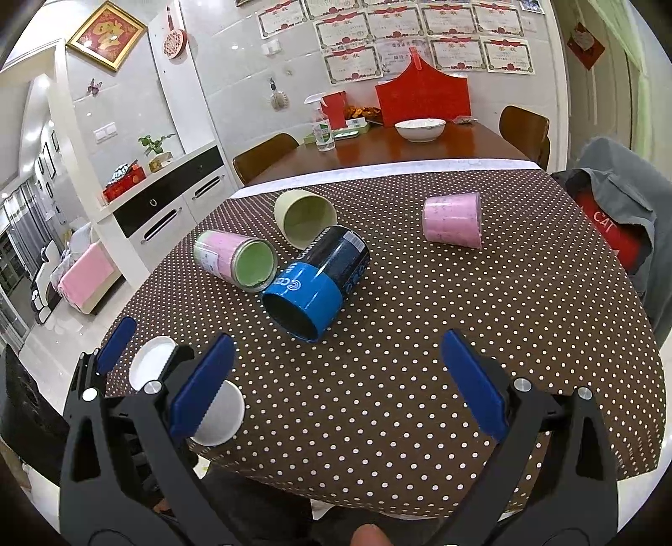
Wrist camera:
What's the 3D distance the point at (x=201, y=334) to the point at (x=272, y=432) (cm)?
Around 16.9 cm
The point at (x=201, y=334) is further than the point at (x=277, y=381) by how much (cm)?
Around 6.8 cm
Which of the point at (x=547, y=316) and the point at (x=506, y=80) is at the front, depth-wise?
The point at (x=547, y=316)
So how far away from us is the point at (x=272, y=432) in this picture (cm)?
Around 17.5 cm
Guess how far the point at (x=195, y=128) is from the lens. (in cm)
Around 144.3 cm
